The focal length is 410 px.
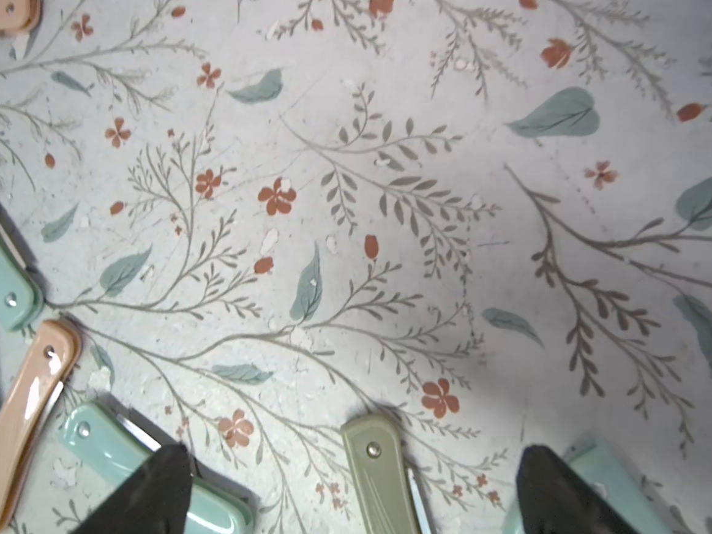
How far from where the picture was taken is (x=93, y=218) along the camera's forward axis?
20.8 centimetres

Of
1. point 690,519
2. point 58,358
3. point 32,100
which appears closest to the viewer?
point 690,519

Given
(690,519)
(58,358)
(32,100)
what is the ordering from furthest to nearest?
1. (32,100)
2. (58,358)
3. (690,519)

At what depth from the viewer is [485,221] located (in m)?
0.168

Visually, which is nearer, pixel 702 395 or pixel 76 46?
pixel 702 395

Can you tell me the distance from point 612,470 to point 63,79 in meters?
0.303

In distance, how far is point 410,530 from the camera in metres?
0.160

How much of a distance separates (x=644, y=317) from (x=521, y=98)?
0.302 ft

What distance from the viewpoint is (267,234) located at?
187 millimetres

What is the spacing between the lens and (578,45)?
0.164 meters

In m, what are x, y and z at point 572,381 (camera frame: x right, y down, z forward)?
(0.082, 0.039, 0.159)

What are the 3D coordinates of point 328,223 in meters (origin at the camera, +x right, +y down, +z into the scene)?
(-0.012, -0.019, 0.182)

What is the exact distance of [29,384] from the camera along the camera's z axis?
19.8 centimetres

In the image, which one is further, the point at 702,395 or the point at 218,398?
the point at 218,398

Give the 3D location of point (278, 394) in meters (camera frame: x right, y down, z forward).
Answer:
(-0.033, 0.051, 0.183)

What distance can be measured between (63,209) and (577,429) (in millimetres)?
255

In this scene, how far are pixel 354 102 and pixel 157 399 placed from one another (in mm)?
157

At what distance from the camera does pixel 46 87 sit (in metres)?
0.219

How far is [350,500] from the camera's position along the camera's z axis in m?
0.174

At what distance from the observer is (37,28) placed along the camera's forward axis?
222 millimetres

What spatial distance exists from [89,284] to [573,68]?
0.792 feet

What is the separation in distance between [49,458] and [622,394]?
0.255 meters
